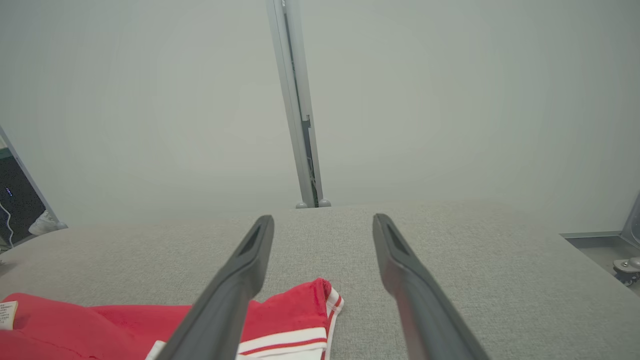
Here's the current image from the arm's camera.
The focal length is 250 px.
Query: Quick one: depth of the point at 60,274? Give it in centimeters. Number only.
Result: 35.9
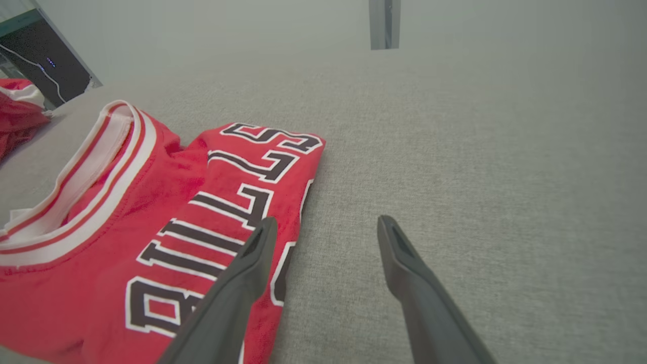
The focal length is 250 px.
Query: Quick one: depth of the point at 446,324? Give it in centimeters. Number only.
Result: 6.3
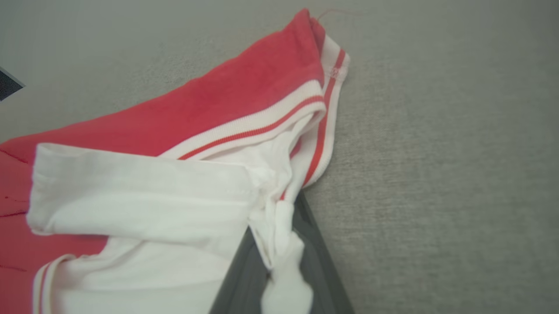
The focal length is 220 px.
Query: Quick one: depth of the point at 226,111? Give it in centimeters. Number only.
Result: 12.6
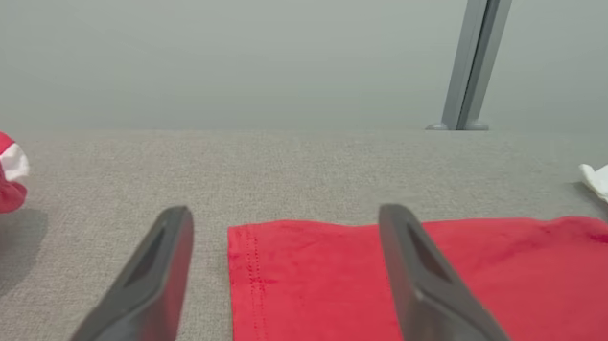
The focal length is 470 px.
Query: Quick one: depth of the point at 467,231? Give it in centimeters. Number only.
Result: 30.5
